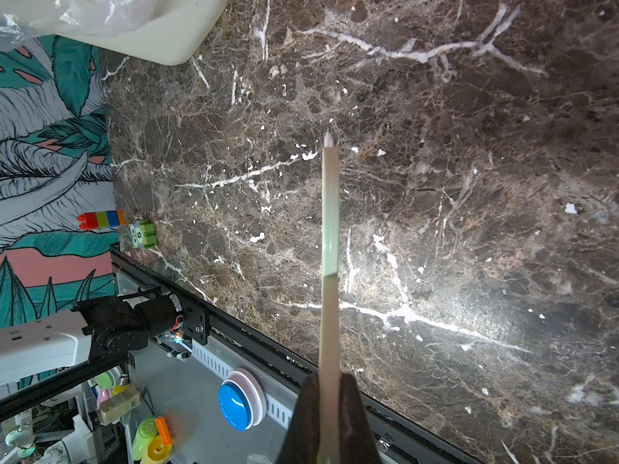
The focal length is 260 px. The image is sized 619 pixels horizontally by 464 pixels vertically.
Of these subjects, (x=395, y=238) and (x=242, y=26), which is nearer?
(x=395, y=238)

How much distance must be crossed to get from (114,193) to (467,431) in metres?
0.769

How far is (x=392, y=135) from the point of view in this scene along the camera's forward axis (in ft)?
0.792

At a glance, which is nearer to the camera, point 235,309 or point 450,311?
point 450,311

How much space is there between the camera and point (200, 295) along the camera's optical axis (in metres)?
0.485

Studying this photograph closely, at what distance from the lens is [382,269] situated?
266 millimetres

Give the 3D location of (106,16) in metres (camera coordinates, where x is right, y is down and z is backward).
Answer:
(-0.195, -0.196, -0.274)

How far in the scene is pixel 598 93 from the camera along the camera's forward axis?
0.159 m

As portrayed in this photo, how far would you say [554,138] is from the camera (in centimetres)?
17.4

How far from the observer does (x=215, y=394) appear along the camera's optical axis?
50.0cm

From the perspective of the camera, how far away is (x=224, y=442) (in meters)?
0.507

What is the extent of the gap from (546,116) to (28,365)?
1.982 feet

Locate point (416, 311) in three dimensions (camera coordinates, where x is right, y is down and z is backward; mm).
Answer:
(107, 74, -249)

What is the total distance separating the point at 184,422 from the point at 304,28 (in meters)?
0.743

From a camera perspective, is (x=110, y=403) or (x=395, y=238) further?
(x=110, y=403)

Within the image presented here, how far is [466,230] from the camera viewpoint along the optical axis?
0.214m

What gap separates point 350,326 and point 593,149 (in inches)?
9.84

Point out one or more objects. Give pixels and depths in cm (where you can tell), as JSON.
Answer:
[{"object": "brush", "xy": [329, 241]}, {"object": "green owl block", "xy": [141, 235], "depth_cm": 54.3}]
